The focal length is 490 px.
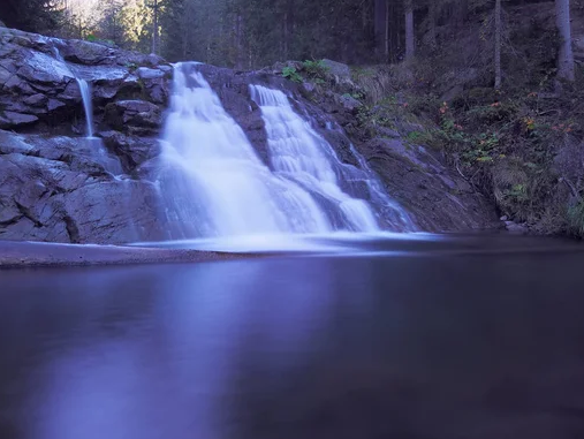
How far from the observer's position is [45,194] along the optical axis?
8.24 metres

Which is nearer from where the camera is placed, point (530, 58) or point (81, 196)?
point (81, 196)

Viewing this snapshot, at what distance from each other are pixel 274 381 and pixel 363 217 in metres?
7.99

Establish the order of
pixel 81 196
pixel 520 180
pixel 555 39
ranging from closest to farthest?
1. pixel 81 196
2. pixel 520 180
3. pixel 555 39

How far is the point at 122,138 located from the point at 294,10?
54.7 feet

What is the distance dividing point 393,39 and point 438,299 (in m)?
21.8

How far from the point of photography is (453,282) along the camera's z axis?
5.71 m

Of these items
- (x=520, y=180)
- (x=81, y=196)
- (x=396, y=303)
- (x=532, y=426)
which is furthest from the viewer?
(x=520, y=180)

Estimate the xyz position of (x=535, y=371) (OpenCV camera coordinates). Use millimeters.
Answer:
(1532, 958, 3014)

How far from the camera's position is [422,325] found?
160 inches

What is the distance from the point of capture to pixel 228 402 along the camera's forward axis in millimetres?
2738

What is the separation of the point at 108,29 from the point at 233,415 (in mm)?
45775

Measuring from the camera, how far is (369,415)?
98.3 inches

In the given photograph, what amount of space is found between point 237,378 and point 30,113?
9490mm

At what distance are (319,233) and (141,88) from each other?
6153 mm

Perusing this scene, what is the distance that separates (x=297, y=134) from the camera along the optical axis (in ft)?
41.7

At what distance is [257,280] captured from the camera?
19.3 feet

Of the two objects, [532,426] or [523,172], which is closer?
[532,426]

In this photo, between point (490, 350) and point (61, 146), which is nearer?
point (490, 350)

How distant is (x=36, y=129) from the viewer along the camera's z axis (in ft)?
34.8

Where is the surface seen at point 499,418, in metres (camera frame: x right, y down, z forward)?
(1.05, 1.01, 2.43)

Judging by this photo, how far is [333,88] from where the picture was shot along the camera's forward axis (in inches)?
603

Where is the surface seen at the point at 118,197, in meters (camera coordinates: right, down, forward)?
(-3.03, -0.38, 8.62)
